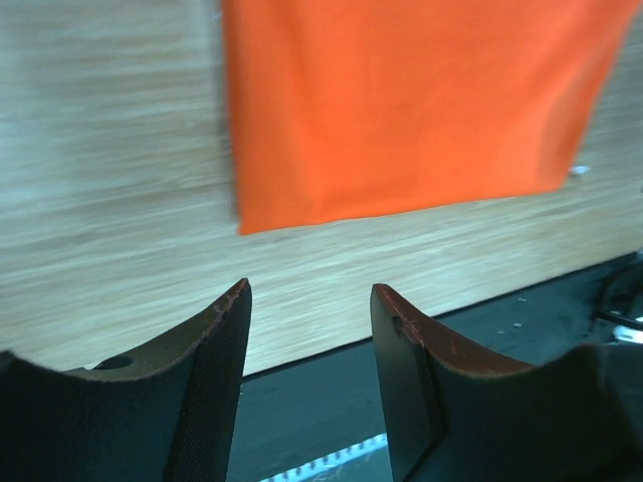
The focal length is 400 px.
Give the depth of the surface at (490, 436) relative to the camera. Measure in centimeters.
From the viewpoint of this photo, the surface at (490, 436) is 6 cm away.
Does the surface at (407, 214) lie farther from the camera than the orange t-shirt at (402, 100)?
Yes.
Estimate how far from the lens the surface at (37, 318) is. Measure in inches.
The depth of the surface at (37, 318) is 7 in.
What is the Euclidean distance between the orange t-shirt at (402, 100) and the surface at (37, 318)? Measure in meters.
The straight-line distance between the orange t-shirt at (402, 100) and the surface at (37, 318) is 0.20 m.
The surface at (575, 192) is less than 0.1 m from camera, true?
No.
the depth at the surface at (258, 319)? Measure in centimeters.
From where the picture was taken, the surface at (258, 319) is about 23 cm away.
